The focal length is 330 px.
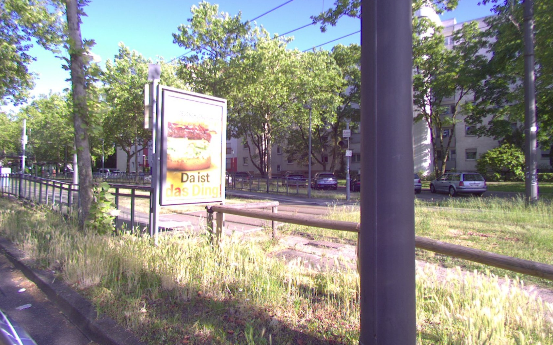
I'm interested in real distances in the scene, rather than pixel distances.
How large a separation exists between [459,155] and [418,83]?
1675 inches

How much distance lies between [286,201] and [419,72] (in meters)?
13.6

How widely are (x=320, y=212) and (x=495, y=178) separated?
2968 cm

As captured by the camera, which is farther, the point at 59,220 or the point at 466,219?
the point at 466,219

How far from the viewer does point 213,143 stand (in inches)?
239

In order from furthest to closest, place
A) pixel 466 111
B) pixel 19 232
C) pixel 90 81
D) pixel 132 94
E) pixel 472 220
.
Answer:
pixel 466 111 → pixel 132 94 → pixel 472 220 → pixel 19 232 → pixel 90 81

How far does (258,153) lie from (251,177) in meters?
32.1

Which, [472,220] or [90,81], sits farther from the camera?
[472,220]

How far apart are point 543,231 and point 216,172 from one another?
633cm

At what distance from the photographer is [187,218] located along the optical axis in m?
9.49

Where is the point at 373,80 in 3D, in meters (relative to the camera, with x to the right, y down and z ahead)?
(0.61, -0.57, 2.05)

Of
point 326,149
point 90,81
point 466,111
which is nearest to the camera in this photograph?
point 90,81

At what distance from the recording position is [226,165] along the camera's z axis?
633cm

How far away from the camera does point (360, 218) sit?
8679 mm

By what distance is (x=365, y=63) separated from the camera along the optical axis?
2072mm

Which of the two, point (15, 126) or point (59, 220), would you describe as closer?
point (59, 220)

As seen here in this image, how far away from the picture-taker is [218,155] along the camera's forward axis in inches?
242

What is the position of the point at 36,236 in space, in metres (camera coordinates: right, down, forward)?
(-4.81, 1.25, 6.42)

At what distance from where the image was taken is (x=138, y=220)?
29.2ft

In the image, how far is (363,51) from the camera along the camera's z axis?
2.06m

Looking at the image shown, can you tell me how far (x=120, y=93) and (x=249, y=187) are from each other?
666 inches

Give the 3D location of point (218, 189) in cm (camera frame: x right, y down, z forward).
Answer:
(-111, 31, 613)

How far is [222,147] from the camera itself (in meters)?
6.19
